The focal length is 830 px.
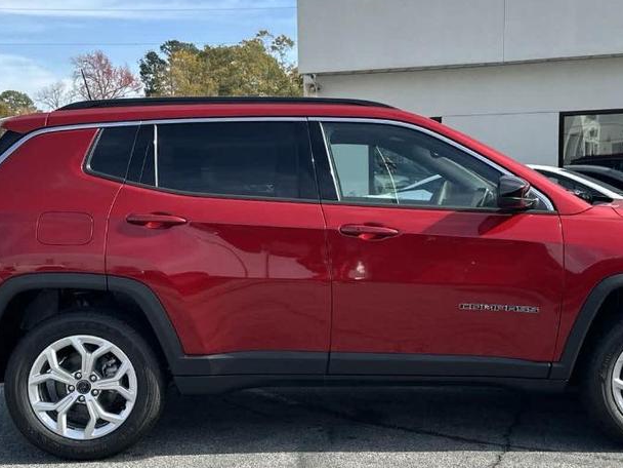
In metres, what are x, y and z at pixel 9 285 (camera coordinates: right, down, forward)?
(-1.61, 0.28, 4.51)

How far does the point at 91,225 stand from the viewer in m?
4.52

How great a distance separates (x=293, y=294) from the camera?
14.6 ft

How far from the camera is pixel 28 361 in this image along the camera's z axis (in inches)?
178

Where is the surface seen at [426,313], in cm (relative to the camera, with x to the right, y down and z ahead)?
(63, 43, 445)

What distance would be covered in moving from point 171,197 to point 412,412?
2.14m

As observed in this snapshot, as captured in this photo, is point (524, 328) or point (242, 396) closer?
point (524, 328)

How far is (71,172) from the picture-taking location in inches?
182

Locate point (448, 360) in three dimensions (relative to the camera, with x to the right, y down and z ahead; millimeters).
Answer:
(750, 693, 4477)

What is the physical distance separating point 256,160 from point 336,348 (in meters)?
1.13

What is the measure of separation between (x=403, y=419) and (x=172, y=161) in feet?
7.07

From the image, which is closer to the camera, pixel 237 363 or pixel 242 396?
pixel 237 363

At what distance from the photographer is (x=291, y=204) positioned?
178 inches

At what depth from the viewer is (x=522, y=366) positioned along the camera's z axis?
14.6 ft

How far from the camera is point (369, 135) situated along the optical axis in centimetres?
474

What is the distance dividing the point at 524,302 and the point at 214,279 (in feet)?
5.49

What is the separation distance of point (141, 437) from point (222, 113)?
1.87 meters

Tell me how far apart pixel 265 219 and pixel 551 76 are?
35.9 ft

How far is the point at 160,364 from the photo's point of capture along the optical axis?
184 inches

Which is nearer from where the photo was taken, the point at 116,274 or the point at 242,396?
the point at 116,274

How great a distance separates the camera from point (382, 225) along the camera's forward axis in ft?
14.6
